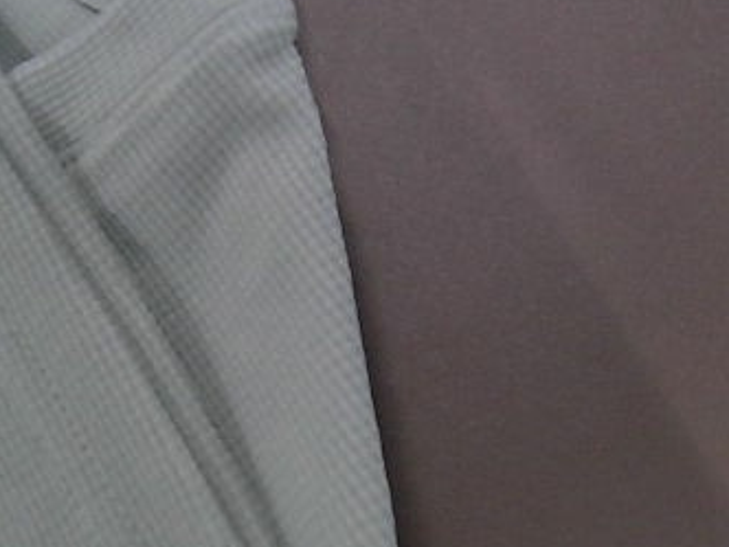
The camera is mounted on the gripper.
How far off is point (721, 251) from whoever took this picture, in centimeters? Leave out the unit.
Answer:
19.2
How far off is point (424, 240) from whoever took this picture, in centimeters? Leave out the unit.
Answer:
19.4
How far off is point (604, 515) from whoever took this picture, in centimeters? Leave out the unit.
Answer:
18.9
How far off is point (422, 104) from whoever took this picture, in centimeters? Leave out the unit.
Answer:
19.5
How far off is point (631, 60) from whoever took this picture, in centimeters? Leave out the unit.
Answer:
19.5
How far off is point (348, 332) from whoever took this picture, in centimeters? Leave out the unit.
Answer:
18.1
